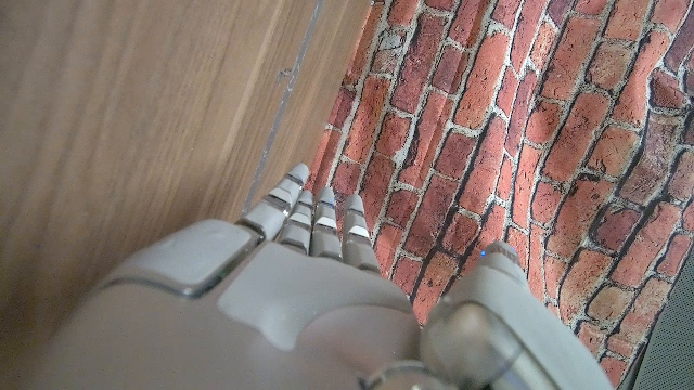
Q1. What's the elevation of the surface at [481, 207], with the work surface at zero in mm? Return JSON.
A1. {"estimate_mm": 372}

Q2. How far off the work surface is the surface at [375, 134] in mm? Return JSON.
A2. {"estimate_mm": 111}

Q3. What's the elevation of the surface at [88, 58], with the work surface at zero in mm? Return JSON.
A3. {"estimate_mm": 0}

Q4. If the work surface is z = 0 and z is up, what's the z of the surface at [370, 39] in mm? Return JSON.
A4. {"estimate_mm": 28}

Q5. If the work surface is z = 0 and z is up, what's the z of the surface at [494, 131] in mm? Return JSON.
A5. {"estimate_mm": 339}

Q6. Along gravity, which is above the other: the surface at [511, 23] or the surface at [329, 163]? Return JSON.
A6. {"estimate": "surface at [511, 23]"}

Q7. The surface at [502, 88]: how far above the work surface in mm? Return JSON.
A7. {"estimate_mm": 323}

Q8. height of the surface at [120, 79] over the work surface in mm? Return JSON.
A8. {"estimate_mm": 0}

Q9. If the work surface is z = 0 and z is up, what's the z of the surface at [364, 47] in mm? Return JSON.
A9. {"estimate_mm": 22}

